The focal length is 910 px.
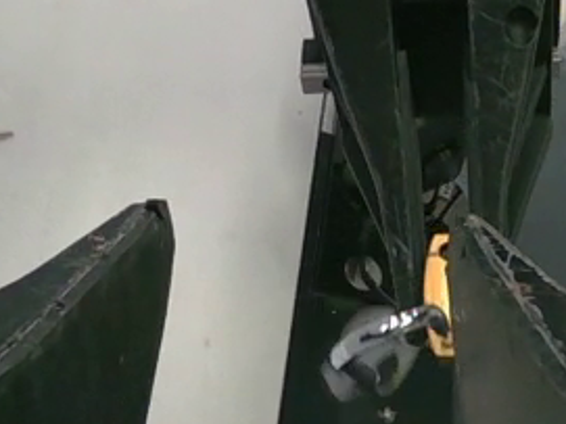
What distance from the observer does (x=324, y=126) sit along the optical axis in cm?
75.5

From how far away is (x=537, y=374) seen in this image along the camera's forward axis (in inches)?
3.26

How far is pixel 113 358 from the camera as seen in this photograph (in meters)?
0.12

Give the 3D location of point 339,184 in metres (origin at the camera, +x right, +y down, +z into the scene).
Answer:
(0.046, -0.023, 0.726)

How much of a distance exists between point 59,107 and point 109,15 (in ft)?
0.34

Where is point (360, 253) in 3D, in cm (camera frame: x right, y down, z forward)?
(6.1, 3.1, 70.0)

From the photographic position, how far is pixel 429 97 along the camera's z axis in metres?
0.24

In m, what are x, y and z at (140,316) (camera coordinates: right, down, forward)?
(-0.020, 0.015, 0.132)

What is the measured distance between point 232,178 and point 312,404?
0.594ft

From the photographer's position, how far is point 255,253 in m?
0.67

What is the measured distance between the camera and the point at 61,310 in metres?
0.10

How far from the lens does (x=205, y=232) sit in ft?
2.17

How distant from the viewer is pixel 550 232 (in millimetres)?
792

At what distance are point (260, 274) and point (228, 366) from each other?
76 millimetres

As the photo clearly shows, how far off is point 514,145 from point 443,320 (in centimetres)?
4.6

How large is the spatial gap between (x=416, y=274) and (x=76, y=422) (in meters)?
0.14

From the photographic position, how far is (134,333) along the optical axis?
0.421ft
